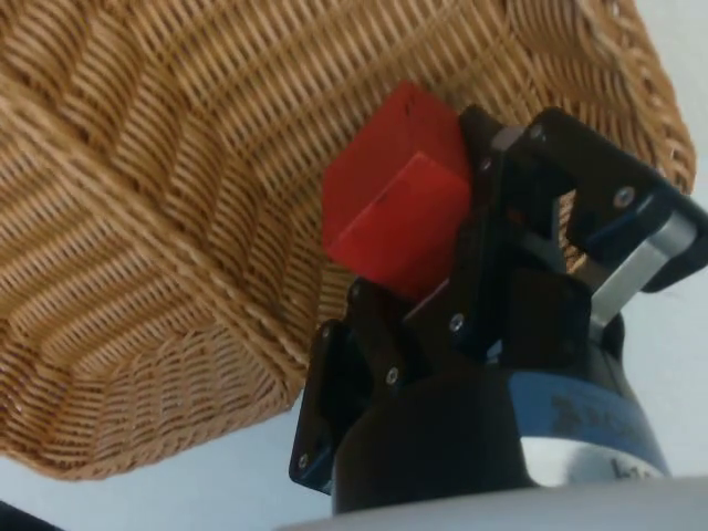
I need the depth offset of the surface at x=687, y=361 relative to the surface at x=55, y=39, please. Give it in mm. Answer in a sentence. The surface at x=687, y=361 sits deeper in the scene than the surface at x=55, y=39, by 191 mm.
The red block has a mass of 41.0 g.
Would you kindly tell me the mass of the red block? The red block has a mass of 41.0 g.
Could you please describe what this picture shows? A black robotic gripper is next to a red block over a brown woven basket on a pale surface.
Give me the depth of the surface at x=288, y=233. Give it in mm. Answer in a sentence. The distance between the lens and the surface at x=288, y=233 is 323 mm.
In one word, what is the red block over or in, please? Basket
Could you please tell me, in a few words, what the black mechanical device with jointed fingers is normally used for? Grasping and moving objects
